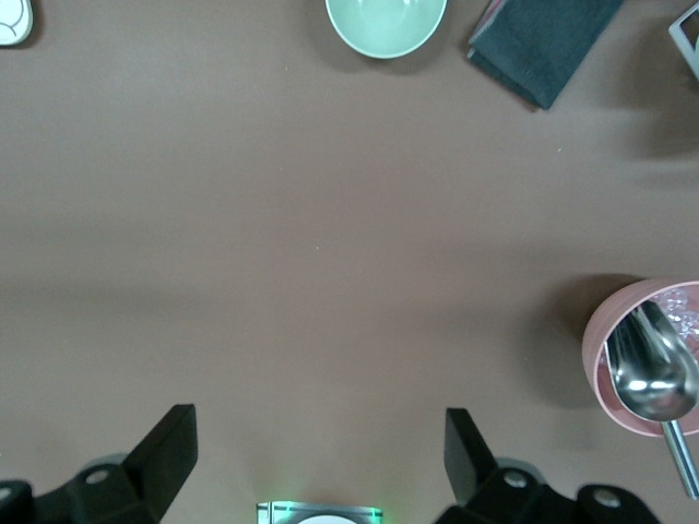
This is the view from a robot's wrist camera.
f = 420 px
Prompt: Which sits closer to the camera, pixel (455, 31) or pixel (35, 365), in this frame?
Response: It looks like pixel (455, 31) is nearer.

Prompt: What's the distance to pixel (294, 171) from the camera position?
Response: Around 20.2 in.

Prompt: Compute the depth of pixel (394, 170) in camera coordinates.
Response: Roughly 20.1 in.

Prompt: Say the depth of pixel (639, 201).
Response: About 20.4 in from the camera.

